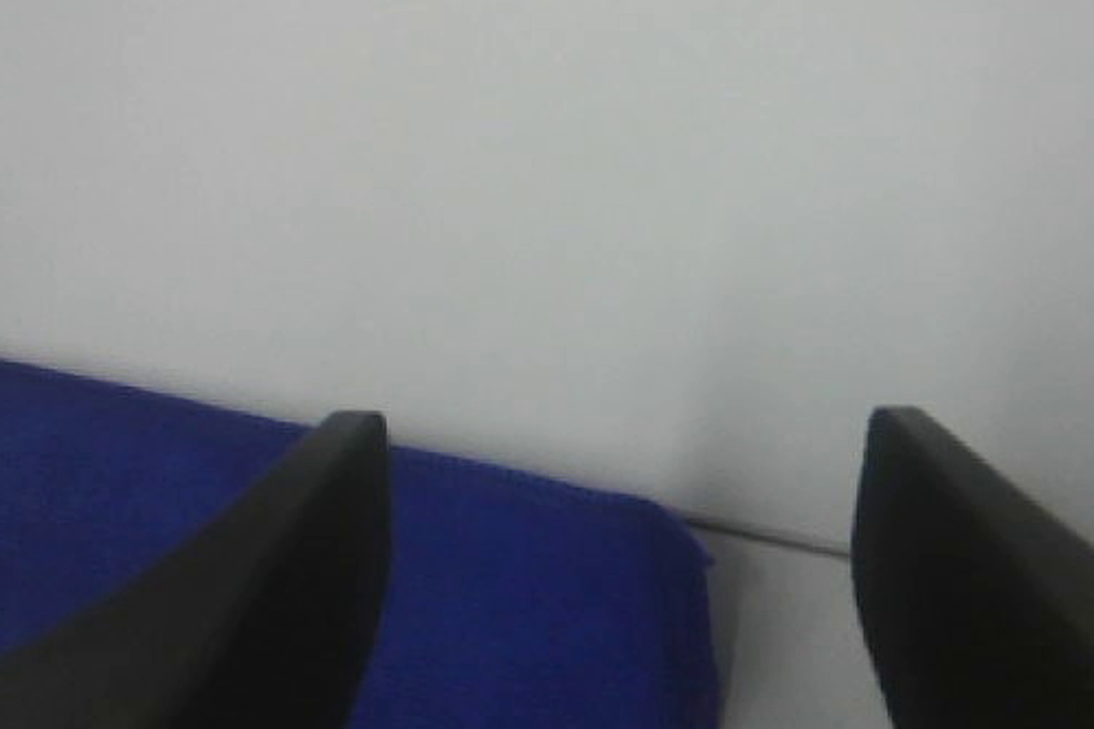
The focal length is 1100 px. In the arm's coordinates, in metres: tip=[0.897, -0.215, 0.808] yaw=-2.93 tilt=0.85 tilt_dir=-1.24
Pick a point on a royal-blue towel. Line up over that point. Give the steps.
Royal-blue towel: pixel (543, 631)
Spot straight below the gripper: (669, 592)
Error right in the image ≈ -0.022 m
Error up in the image ≈ -0.006 m
Image right, in the arm's axes = (cos(yaw), sin(yaw)) = (cos(-2.93), sin(-2.93)) = (-0.978, -0.210)
Image up, in the arm's axes = (-sin(yaw), cos(yaw)) = (0.210, -0.978)
Move = error right · image right + error up · image up = -0.022 · (-0.978, -0.210) + (-0.006) · (0.210, -0.978) = (0.020, 0.010) m
Target = tip + move = (0.897, -0.215) + (0.020, 0.010) = (0.917, -0.205) m
Length of the move = √(0.020² + 0.010²) = 0.022 m
Lined up before moving (within 0.02 m)? 0.022 ≥ 0.02, so no
